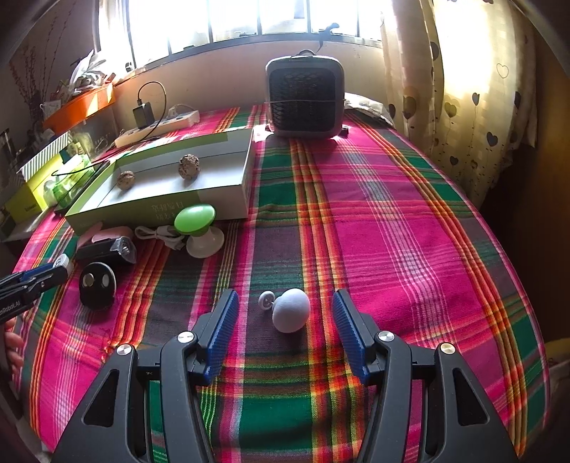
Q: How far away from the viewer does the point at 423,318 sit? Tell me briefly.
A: Roughly 4.6 in.
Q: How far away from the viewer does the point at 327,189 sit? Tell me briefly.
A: Roughly 8.5 in.
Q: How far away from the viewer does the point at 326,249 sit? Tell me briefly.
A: Roughly 6.5 in.
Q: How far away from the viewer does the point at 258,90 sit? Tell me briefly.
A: Roughly 20.5 in.
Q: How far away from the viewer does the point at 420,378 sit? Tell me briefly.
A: Roughly 2.4 in.
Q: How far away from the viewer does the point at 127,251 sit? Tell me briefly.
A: Roughly 6.0 in.
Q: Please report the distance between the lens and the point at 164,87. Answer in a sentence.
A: The point at 164,87 sits about 19.0 in away.
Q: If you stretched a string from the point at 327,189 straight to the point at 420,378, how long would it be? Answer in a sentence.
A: That's roughly 7.4 in.
